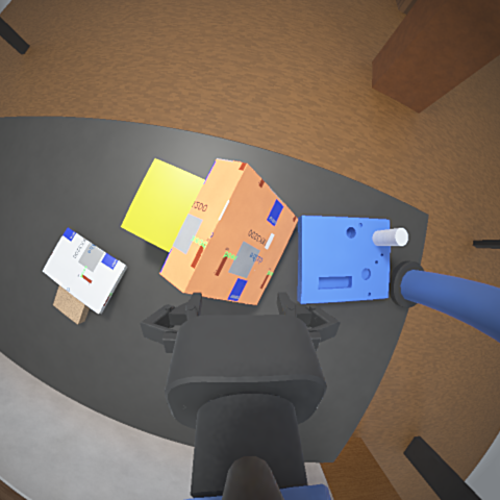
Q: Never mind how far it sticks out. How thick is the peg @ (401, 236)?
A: ~1 in.
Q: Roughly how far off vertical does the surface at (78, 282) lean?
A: ~73 deg.
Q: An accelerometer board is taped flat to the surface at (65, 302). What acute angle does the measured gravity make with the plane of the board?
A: ~90 deg.
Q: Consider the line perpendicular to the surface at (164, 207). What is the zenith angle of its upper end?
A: ~0 deg.
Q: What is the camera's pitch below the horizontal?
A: ~86 deg.
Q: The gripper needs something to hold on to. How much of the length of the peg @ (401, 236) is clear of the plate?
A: ~3 in.
